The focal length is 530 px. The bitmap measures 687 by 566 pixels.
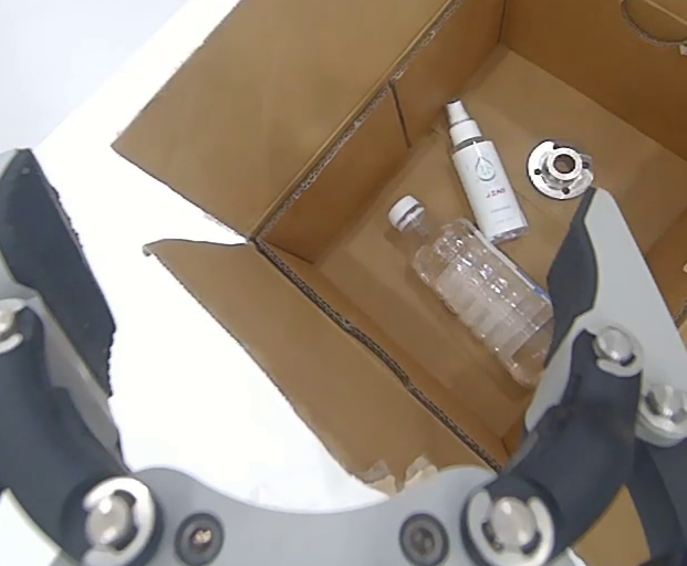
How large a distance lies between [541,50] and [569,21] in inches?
2.55

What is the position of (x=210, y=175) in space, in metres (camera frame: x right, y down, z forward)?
(-0.083, -0.067, 0.324)

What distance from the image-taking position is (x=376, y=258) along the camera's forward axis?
508 millimetres

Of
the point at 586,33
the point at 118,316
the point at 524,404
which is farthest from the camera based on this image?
the point at 118,316

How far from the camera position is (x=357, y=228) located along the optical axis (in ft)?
1.678

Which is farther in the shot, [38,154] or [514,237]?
[38,154]

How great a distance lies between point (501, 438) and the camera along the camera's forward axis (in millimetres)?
473

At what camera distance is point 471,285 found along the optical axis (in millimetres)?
449

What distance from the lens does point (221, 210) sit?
0.346m

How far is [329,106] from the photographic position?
13.60 inches

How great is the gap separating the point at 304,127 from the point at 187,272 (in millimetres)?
145

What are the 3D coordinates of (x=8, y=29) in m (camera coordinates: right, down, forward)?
(-0.996, -0.731, 1.383)

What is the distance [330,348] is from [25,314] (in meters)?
0.229

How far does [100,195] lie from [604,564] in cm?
54.3

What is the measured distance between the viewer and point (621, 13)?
34.7 centimetres

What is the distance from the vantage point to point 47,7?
53.86 inches

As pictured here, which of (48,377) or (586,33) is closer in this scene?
(48,377)

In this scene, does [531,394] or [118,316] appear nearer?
[531,394]

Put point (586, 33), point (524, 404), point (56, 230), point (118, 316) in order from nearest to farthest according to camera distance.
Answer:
point (56, 230) < point (586, 33) < point (524, 404) < point (118, 316)

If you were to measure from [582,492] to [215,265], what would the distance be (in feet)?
0.759

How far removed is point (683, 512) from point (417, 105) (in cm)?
39.7

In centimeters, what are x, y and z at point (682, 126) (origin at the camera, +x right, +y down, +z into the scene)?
(27.7, -12.5, 41.9)

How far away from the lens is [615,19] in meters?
0.356
